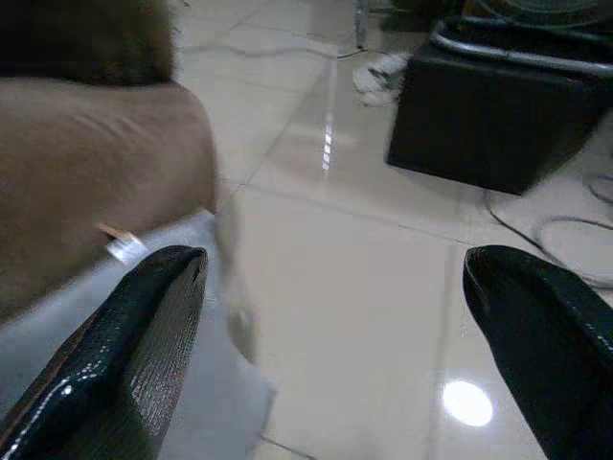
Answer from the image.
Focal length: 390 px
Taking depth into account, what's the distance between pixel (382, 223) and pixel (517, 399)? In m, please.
0.854 m

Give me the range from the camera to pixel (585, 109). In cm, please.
86.4 cm

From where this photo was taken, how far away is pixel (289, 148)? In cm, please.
113.4 cm

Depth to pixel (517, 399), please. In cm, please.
8.4 cm

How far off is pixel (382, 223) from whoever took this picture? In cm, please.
92.5 cm

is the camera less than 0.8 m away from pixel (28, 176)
Yes

